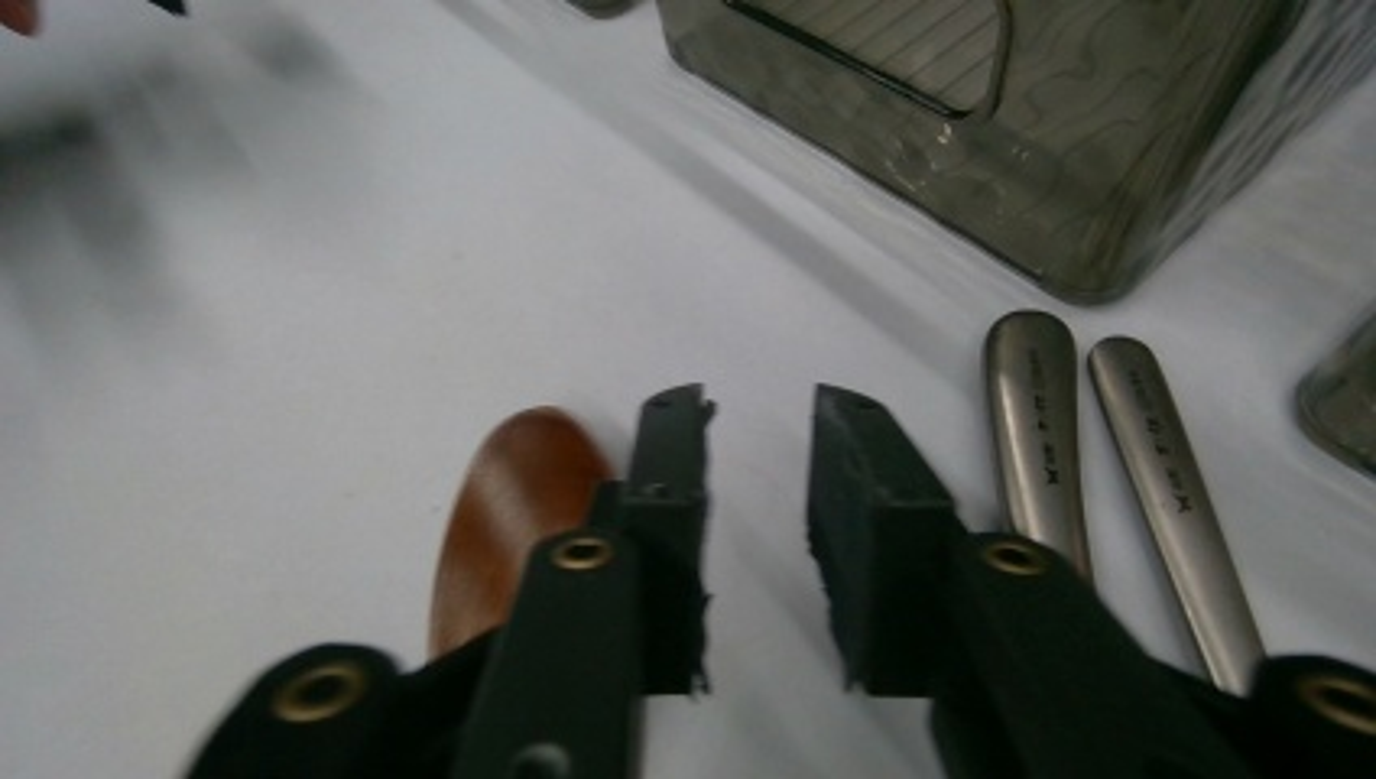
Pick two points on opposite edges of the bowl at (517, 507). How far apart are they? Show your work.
Actual span: about 4.1 cm
Edges: (433, 607), (579, 425)
Apparent span = sqrt((579 - 433)^2 + (607 - 425)^2) = 233 px
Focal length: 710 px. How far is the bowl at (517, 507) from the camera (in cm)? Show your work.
Distance from the camera = focal length * actual span / apparent span = 710 * 4.1 / 233 = 12.5 cm
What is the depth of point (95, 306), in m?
0.21
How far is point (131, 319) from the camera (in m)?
0.20
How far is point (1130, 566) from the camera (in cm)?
12.0
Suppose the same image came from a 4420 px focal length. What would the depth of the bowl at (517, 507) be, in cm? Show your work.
Distance from the camera = focal length * actual span / apparent span = 4420 * 4.1 / 233 = 77.8 cm
